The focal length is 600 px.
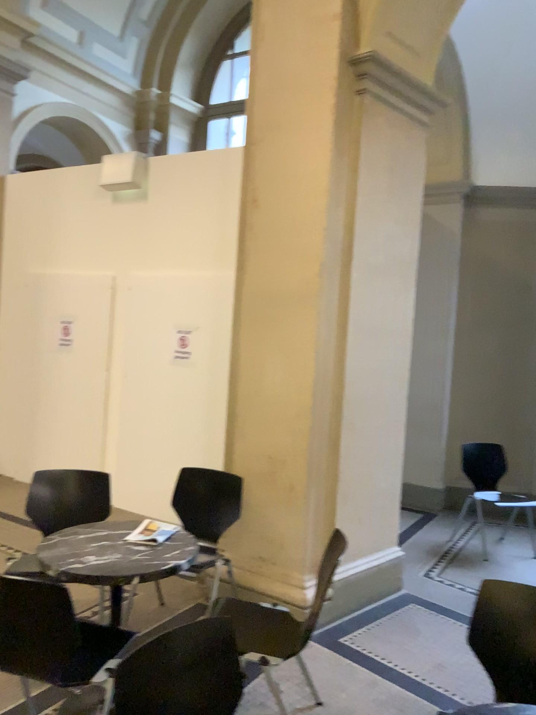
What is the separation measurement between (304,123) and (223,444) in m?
2.45

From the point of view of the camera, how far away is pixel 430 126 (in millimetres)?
3875

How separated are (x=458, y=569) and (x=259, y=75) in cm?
358

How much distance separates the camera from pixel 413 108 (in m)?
3.65

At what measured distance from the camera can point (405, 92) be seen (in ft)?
11.8

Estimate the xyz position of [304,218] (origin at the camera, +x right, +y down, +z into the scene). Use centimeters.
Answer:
(20, -78, 338)

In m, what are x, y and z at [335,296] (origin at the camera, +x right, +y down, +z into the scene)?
(0.37, -0.34, 3.38)

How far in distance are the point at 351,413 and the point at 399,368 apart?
46 centimetres

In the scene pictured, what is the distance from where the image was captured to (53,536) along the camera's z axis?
2.58 metres

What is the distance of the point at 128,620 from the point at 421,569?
2.10 m

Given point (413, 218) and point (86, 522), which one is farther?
point (413, 218)

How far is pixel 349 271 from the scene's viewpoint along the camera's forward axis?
344 cm

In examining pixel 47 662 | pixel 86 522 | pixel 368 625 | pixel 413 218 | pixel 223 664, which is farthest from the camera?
pixel 413 218

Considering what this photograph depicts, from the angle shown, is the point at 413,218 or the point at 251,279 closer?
the point at 251,279

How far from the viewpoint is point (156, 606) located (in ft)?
11.1

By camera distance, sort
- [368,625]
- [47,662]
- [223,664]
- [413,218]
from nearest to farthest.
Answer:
[223,664] → [47,662] → [368,625] → [413,218]

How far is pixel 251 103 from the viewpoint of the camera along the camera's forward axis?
3686 mm

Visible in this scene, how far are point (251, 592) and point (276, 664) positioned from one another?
550mm

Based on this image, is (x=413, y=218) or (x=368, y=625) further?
(x=413, y=218)

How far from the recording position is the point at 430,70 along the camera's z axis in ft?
12.4

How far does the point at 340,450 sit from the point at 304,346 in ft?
2.24

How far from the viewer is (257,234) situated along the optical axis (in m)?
3.55

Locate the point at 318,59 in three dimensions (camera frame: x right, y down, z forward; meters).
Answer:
(0.27, -1.64, 3.31)
